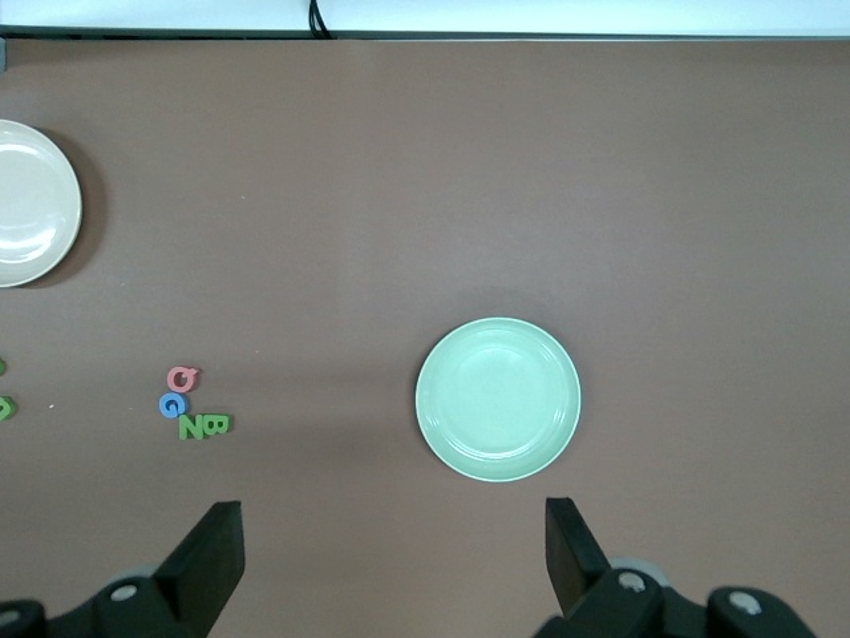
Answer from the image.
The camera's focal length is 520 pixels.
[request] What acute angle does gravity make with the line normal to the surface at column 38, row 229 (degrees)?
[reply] around 1°
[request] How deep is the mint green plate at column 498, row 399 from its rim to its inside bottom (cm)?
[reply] around 1.8 cm
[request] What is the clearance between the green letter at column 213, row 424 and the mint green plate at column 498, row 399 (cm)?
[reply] around 23.2 cm
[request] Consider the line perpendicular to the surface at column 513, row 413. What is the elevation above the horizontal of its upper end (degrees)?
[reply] around 89°
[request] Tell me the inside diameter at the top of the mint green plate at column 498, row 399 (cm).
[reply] around 18.5 cm
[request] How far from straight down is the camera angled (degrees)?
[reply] around 1°
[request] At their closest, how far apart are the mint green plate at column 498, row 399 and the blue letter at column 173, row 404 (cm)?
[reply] around 28.3 cm
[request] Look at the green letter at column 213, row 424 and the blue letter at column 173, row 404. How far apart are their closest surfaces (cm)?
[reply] around 1.8 cm
